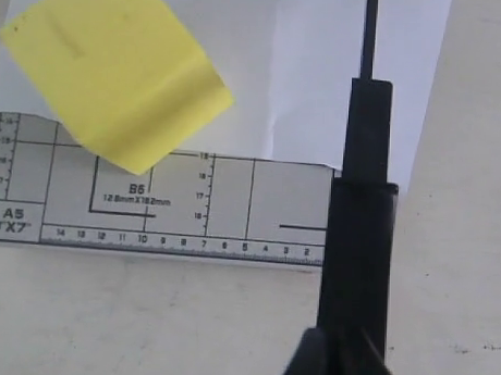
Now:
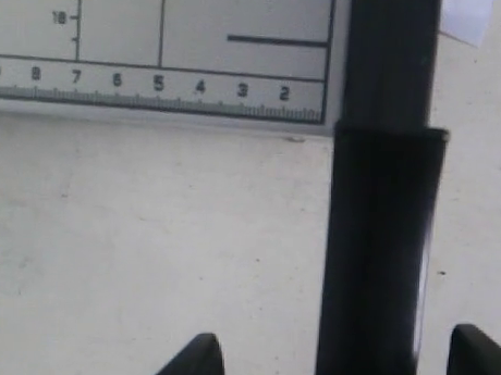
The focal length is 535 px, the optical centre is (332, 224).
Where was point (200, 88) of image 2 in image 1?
[265, 249]
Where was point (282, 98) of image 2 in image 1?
[305, 254]
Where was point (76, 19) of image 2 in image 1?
[206, 216]
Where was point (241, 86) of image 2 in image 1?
[285, 248]
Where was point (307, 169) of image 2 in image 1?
[314, 288]
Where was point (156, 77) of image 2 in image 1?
[243, 244]
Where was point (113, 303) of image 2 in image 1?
[197, 369]
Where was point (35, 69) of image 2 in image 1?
[183, 240]
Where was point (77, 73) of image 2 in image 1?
[204, 242]
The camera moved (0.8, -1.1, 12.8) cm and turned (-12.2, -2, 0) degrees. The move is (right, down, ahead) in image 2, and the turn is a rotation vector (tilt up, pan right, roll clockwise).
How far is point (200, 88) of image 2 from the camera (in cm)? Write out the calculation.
In image 1: (265, 249)
Lens distortion: small
With the camera's turn undone = (265, 249) rotated by (12.2, 2, 0) degrees = (283, 134)
Parallax in x = 283 - 200 = 83 px
Pixels from centre = 283 - 332 = -49 px
Depth = (focal length · move right - pixels from centre · move ahead) / parallax = (535 · 0.8 - (-49) · 12.8) / 83 = (428 - (-627.2)) / 83 = 1055.2 / 83 = 12.7 cm
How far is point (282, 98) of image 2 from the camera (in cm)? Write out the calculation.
In image 1: (305, 254)
Lens distortion: small
With the camera's turn undone = (305, 254) rotated by (12.2, 2, 0) degrees = (324, 139)
Parallax in x = 324 - 282 = 42 px
Pixels from centre = 324 - 332 = -8 px
Depth = (focal length · move right - pixels from centre · move ahead) / parallax = (535 · 0.8 - (-8) · 12.8) / 42 = (428 - (-102.4)) / 42 = 530.4 / 42 = 12.6 cm
